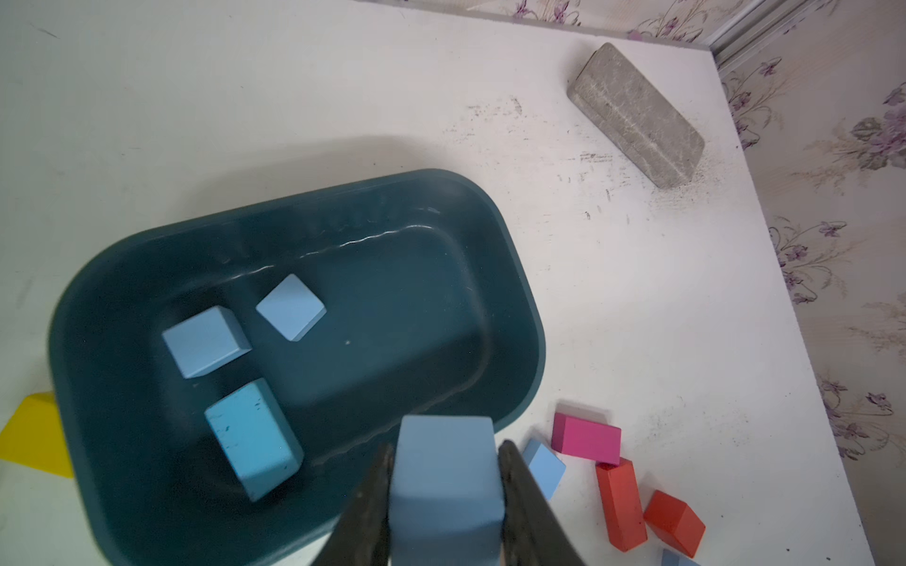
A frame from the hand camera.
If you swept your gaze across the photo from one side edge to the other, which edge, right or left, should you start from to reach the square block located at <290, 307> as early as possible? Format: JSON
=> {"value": "left"}
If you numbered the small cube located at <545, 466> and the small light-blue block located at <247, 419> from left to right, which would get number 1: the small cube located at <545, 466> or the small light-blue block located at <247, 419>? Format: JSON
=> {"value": "the small light-blue block"}
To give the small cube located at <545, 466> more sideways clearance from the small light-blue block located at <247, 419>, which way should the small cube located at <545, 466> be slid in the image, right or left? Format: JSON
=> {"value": "right"}
